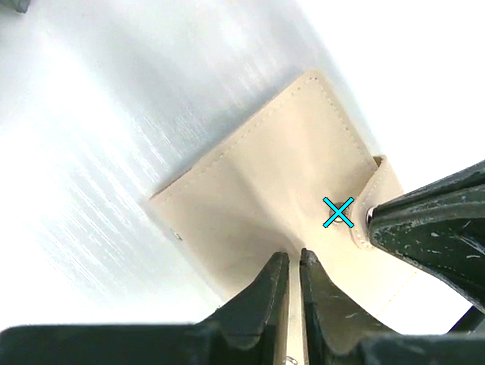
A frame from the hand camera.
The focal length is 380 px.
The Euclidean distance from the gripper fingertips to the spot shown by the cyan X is 0.026 m.
